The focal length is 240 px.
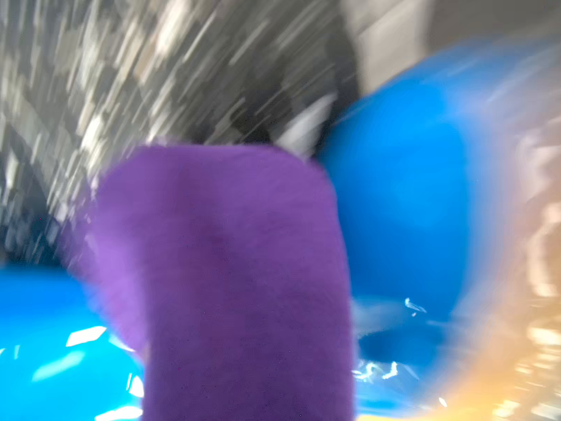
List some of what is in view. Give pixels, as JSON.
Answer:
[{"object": "purple cloth", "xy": [227, 273]}]

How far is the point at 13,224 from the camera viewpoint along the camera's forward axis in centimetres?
15.4

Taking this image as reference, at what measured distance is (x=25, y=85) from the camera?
11.3 cm

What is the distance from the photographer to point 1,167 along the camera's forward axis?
0.14m

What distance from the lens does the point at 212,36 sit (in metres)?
0.10

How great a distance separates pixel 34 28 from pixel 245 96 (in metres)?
0.10

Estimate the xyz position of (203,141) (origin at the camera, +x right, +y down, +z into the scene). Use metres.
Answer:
(-0.041, -0.034, 0.124)

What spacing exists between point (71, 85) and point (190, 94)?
0.06 meters

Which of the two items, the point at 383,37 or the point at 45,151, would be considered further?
the point at 45,151

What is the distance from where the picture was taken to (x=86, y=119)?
120 mm

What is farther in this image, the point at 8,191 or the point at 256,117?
the point at 8,191

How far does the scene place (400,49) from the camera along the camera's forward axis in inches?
4.06

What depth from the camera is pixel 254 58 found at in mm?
106

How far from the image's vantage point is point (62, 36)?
0.339 ft

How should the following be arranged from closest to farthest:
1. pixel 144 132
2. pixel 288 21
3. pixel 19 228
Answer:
pixel 288 21
pixel 144 132
pixel 19 228

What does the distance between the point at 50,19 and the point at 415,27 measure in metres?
0.16

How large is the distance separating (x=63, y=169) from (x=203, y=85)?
0.10m

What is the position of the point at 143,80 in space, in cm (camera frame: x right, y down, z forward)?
(-6.6, -5.8, 11.1)
